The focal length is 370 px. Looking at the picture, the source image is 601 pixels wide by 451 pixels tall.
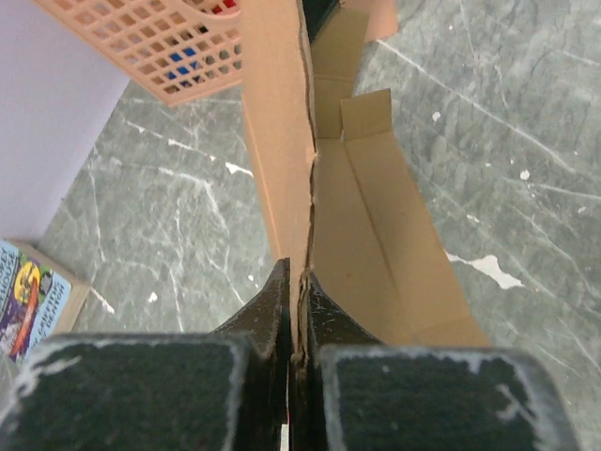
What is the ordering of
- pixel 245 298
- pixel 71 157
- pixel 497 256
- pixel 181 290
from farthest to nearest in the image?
1. pixel 71 157
2. pixel 181 290
3. pixel 245 298
4. pixel 497 256

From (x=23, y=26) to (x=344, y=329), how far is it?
23.80 inches

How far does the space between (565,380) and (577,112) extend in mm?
204

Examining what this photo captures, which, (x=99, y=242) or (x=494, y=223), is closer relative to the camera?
(x=494, y=223)

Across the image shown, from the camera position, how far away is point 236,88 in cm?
46.7

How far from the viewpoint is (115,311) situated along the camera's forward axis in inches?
17.72

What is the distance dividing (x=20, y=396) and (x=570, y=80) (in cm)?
38.8

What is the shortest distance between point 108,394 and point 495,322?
0.966ft

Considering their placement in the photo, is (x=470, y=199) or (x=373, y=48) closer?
(x=470, y=199)

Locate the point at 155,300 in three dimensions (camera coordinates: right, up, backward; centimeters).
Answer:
(-16.8, -8.4, -42.7)

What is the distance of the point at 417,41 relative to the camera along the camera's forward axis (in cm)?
37.2

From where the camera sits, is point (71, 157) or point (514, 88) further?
point (71, 157)

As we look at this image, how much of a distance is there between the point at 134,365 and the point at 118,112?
2.042ft

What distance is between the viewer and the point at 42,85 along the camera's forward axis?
512 millimetres

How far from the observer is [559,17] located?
317 mm

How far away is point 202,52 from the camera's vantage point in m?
0.419

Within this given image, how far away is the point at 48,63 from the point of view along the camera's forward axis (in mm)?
507

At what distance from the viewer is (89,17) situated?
0.378 m

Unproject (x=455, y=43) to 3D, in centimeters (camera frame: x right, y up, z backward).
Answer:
(15.1, 17.8, -35.2)

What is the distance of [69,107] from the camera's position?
1.797 ft

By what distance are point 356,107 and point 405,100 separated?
7.9 centimetres

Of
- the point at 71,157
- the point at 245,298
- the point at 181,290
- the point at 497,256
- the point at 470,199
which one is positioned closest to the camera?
the point at 497,256

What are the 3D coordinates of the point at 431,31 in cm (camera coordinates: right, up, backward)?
(13.3, 19.9, -36.8)
